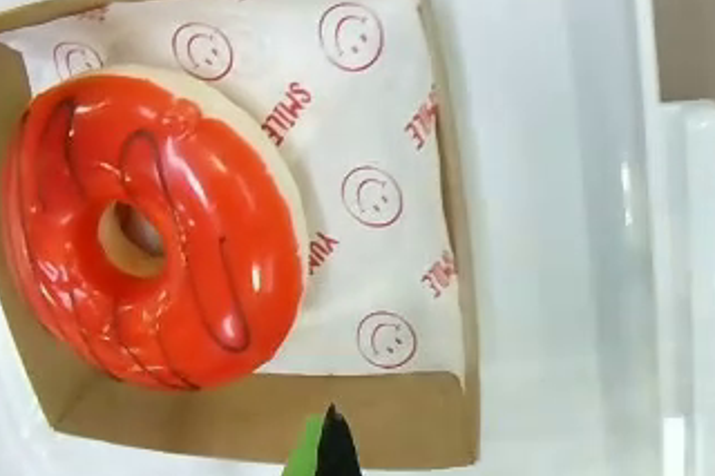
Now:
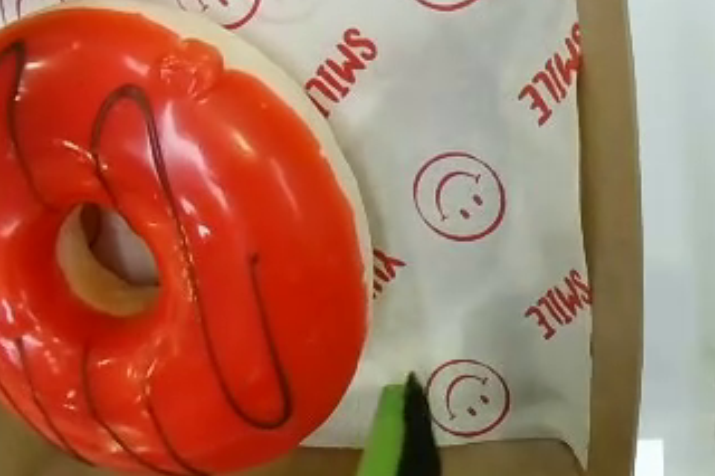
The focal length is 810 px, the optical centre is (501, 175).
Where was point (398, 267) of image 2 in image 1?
[335, 244]
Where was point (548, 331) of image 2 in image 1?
[436, 292]
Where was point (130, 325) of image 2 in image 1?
[145, 282]
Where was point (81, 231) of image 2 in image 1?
[115, 218]
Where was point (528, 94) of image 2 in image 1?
[410, 129]
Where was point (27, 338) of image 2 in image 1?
[77, 291]
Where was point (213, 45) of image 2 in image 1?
[196, 102]
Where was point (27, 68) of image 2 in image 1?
[76, 114]
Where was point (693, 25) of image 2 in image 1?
[525, 78]
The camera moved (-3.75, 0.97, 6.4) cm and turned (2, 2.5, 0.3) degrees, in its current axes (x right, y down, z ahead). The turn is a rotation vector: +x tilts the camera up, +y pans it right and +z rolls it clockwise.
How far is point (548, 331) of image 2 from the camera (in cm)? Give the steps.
In image 1: (436, 292)
Lens distortion: small
Corrected for the turn = (436, 292) rotated by (-2, -2.5, -0.3) degrees = (400, 322)
Disparity in x = 400 - 548 = -148 px
Pixels from centre = 400 - 501 = -101 px
Depth = (focal length * move right - pixels from centre * move ahead) / disparity = (810 * (-3.75) - (-101) * 6.4) / (-148) = (-3037.5 - (-646.4)) / (-148) = -2391.1 / (-148) = 16.2 cm
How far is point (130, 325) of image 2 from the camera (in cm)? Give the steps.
In image 1: (145, 282)
Lens distortion: too large to triangulate
Depth ≈ 13.0 cm
